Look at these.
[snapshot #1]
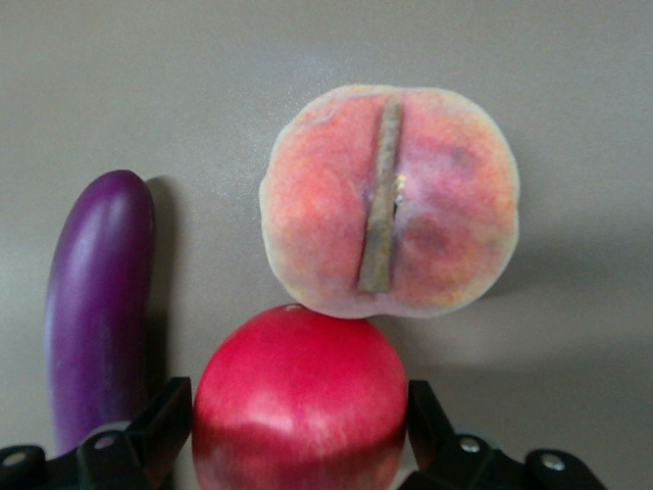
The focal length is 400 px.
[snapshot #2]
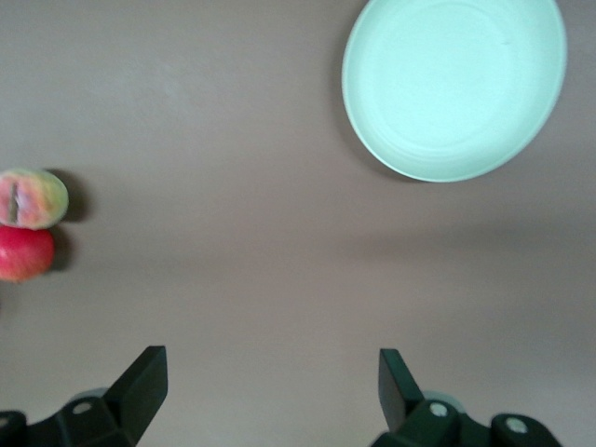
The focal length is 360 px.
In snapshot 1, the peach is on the right.
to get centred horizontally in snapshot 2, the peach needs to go right.
